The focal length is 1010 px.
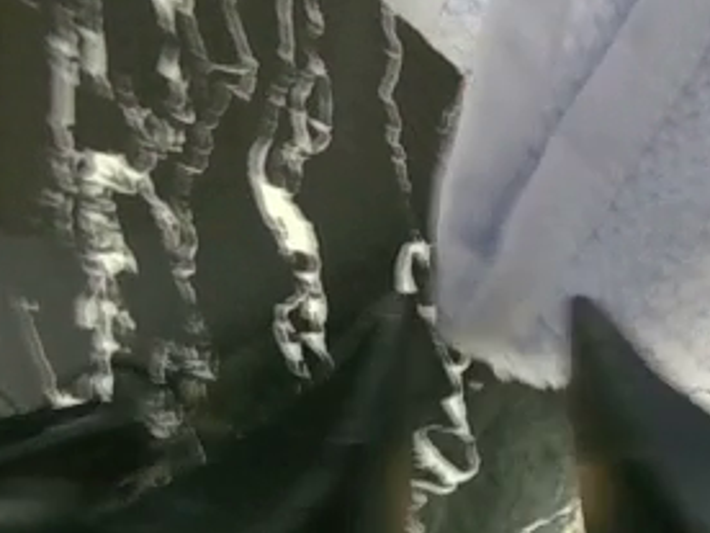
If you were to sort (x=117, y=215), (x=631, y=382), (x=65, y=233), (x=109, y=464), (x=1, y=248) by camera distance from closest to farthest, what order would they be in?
(x=631, y=382) < (x=109, y=464) < (x=117, y=215) < (x=65, y=233) < (x=1, y=248)

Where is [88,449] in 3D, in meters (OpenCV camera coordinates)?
(-0.035, 0.024, 0.143)

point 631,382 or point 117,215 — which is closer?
point 631,382

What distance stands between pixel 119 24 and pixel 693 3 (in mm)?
193

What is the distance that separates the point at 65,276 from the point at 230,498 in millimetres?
324

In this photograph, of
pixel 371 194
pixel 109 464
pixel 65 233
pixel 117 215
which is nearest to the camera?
pixel 109 464

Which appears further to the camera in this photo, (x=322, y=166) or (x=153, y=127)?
(x=153, y=127)

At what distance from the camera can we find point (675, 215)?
0.594 ft

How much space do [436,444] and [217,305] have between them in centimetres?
8.9

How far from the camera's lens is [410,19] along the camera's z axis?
0.222m

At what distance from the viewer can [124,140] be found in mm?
330

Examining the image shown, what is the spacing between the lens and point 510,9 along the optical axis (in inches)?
7.44

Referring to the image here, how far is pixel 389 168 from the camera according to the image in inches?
10.02

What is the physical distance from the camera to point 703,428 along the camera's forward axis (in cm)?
9.2

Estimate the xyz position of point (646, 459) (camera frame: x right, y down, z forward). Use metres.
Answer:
(0.025, 0.016, 0.084)

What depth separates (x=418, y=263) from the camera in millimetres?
261

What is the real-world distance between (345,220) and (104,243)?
0.122 metres

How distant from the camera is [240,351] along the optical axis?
331 mm

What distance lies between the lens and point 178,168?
12.45 inches

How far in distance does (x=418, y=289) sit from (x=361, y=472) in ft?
0.583

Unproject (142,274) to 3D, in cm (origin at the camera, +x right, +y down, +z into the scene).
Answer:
(-7.0, 0.2, 35.3)

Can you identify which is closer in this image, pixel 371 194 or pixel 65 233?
pixel 371 194

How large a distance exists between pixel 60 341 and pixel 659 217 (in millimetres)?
286
